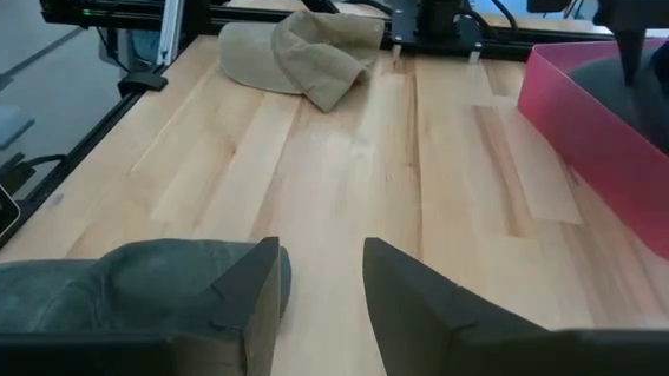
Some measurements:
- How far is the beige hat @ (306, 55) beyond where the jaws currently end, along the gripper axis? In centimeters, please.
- approx. 37.7 centimeters
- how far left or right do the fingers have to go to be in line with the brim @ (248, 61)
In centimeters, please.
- left by 6.3 centimeters
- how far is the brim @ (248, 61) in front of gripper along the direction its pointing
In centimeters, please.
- approx. 40.9 centimeters
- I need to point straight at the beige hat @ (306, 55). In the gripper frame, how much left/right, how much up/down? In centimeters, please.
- right by 0.8 centimeters, up by 4.4 centimeters
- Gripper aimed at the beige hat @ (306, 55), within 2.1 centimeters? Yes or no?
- no
